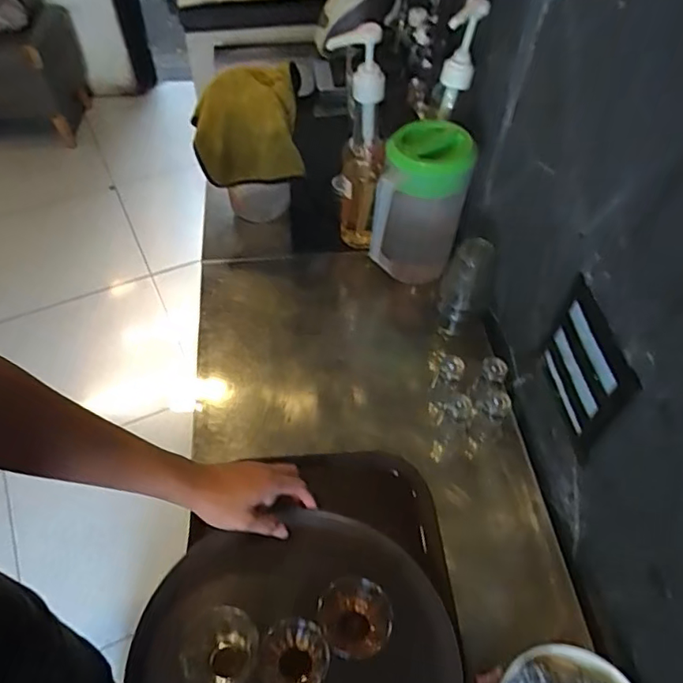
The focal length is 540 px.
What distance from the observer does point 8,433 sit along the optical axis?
436 millimetres

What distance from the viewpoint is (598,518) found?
22.98 inches

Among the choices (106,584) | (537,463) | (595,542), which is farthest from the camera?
(106,584)

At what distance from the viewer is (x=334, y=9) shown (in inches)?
60.86

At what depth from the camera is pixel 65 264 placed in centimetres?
211.5

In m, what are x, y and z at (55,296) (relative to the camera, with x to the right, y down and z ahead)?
(-1.097, -0.167, 2.050)

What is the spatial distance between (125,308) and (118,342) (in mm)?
128

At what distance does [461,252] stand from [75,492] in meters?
1.183

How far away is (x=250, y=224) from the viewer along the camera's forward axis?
3.401 ft

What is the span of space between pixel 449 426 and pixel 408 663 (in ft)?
1.017

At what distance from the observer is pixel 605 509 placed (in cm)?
57.1

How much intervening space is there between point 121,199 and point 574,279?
6.810 ft

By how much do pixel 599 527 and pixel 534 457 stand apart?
158 mm

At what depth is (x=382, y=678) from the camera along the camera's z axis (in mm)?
573

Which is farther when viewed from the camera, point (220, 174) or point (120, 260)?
point (120, 260)

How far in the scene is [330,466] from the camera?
0.726 m

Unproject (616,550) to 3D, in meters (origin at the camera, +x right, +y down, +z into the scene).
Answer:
(0.283, 0.218, 0.561)

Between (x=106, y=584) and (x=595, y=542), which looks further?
(x=106, y=584)

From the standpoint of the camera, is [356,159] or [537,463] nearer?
[537,463]

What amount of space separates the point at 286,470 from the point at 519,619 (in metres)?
0.329

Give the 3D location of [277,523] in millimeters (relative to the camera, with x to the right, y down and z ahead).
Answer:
(-75, 213, 613)

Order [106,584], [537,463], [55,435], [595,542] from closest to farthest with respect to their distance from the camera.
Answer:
[55,435] < [595,542] < [537,463] < [106,584]

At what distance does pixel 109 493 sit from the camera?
138.8cm
